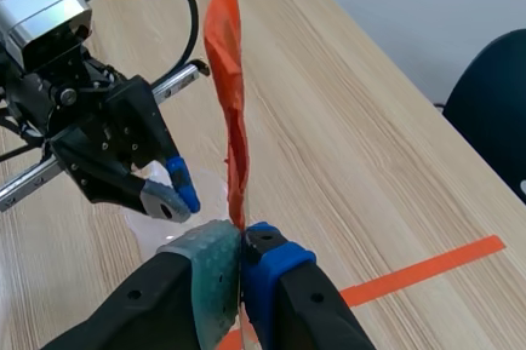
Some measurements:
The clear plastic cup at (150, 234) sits 511 millimeters from the camera.
